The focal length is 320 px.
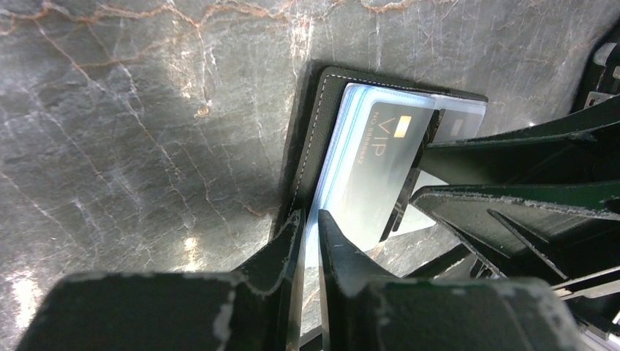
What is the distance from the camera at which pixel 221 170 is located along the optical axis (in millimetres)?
117

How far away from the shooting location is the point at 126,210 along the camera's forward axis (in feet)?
0.332

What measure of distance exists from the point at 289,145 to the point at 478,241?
11.2 centimetres

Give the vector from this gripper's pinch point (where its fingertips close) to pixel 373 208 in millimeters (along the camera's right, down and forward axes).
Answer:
(34, -1, 26)

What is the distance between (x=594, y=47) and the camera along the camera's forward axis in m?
0.321

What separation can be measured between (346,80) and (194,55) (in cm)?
5.9

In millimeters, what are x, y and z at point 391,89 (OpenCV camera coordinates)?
(34, -40, 143)

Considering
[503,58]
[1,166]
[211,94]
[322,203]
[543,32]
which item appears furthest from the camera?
[543,32]

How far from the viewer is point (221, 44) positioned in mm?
96

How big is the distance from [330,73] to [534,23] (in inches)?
7.39

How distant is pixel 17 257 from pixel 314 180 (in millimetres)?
101

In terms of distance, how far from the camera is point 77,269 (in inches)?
3.94

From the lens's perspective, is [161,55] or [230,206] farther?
[230,206]

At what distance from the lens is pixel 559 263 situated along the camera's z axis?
0.151 metres

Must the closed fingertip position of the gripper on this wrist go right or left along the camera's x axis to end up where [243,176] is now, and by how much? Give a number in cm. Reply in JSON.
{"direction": "left", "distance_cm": 2.6}

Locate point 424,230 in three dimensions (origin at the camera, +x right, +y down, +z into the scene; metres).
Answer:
(0.091, 0.045, 0.264)

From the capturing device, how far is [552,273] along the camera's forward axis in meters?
0.157

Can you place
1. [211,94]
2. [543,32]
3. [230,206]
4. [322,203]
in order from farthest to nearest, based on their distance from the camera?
[543,32] > [322,203] > [230,206] > [211,94]

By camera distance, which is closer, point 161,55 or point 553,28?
point 161,55

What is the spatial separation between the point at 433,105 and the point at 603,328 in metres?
0.394

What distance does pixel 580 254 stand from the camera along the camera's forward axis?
5.87 inches

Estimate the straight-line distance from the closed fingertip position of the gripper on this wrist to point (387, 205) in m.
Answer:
0.055

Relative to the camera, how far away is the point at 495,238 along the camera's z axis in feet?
0.529

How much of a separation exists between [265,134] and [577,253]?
0.157 meters

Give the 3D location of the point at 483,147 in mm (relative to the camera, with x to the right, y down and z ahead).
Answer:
(91, -16, 170)

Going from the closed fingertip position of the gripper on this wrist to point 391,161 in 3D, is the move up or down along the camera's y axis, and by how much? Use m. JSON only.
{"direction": "up", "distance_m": 0.026}
